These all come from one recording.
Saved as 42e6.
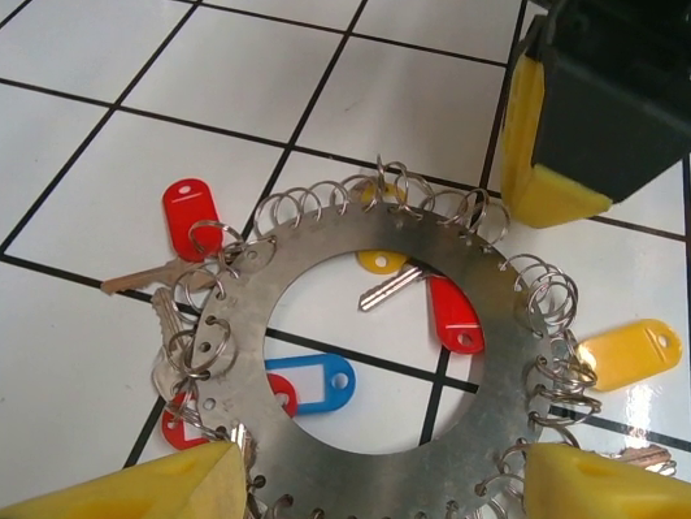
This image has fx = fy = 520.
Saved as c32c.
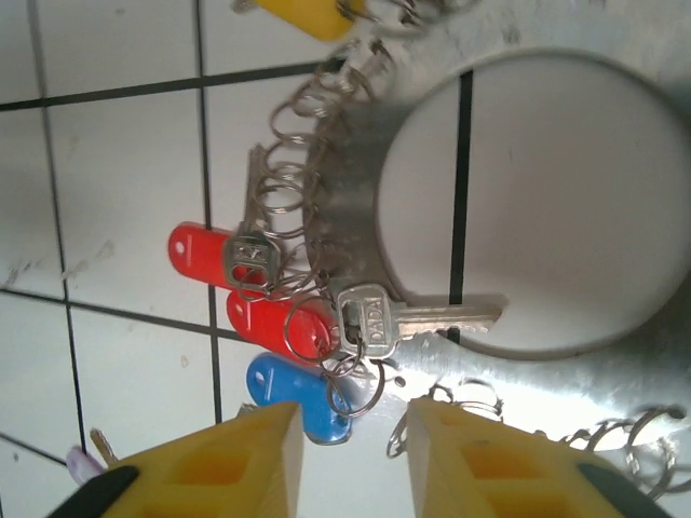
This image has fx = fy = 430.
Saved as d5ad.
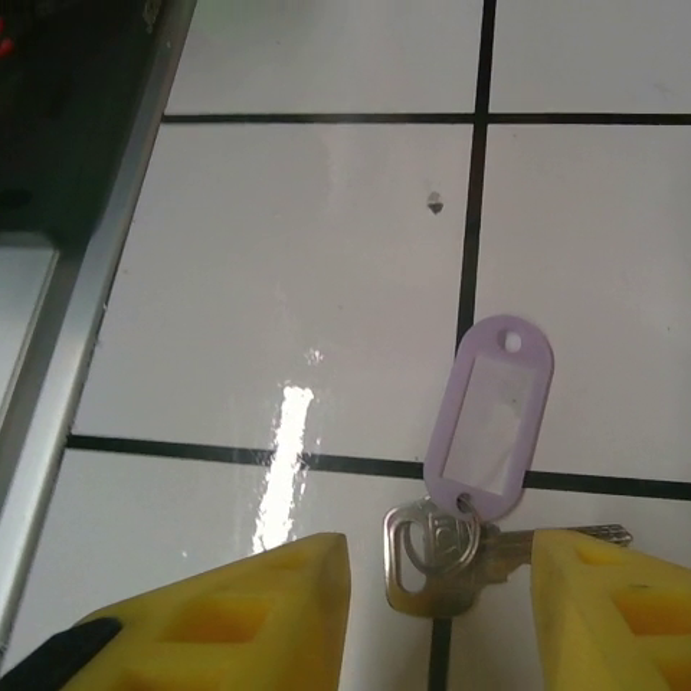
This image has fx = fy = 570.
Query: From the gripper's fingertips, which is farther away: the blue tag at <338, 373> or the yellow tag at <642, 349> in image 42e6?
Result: The yellow tag
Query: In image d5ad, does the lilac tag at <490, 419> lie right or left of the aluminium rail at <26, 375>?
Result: Right
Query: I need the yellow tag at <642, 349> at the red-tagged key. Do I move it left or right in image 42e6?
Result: Left
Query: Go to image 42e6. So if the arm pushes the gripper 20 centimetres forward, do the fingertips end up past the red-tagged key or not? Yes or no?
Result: Yes
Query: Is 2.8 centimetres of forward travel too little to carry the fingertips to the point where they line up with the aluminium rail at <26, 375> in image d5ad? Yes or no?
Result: Yes
